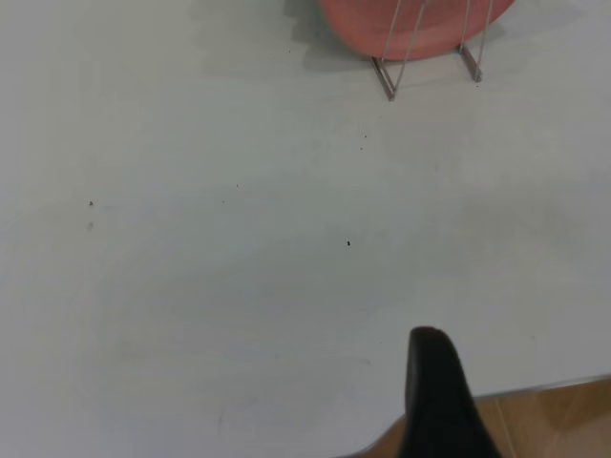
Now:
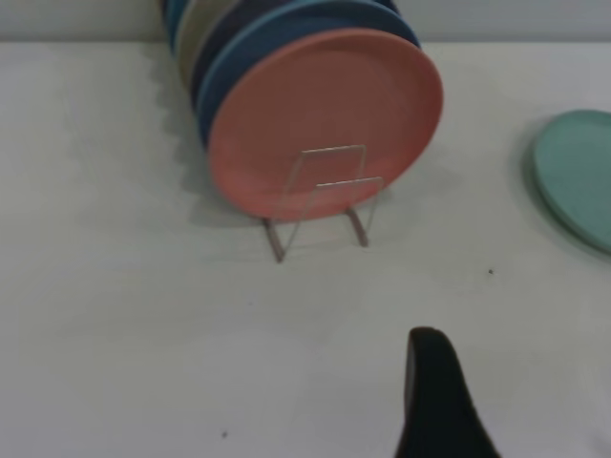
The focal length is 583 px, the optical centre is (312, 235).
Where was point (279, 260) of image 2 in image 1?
[390, 98]
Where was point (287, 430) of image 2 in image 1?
[406, 242]
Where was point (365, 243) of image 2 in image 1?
[477, 77]
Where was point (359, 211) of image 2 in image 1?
[471, 48]
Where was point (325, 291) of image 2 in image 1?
[437, 124]
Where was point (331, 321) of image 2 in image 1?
[445, 149]
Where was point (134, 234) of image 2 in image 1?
[253, 81]
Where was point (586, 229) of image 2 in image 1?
out of view
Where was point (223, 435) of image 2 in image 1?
[346, 245]
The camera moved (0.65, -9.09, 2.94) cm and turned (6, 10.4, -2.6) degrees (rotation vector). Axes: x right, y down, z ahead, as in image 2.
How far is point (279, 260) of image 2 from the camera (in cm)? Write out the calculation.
Match in image 1: (390, 98)
Lens distortion: small
With the camera's turn undone = (390, 98) rotated by (-6, -10.4, 2.6) degrees = (288, 163)
Parallax in y = 163 - 260 = -97 px
Pixels from centre = 163 - 235 = -72 px
Depth = (focal length * move down - pixels from centre * move ahead) / parallax = (583 * (-9.09) - (-72) * 2.94) / (-97) = (-5299.47 - (-211.68)) / (-97) = -5087.79 / (-97) = 52.5 cm
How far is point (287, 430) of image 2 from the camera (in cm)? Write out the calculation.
Match in image 1: (406, 242)
Lens distortion: small
With the camera's turn undone = (406, 242) rotated by (-6, -10.4, 2.6) degrees = (298, 305)
Parallax in y = 305 - 430 = -125 px
Pixels from centre = 305 - 235 = 70 px
Depth = (focal length * move down - pixels from centre * move ahead) / parallax = (583 * (-9.09) - 70 * 2.94) / (-125) = (-5299.47 - 205.8) / (-125) = -5505.27 / (-125) = 44.0 cm
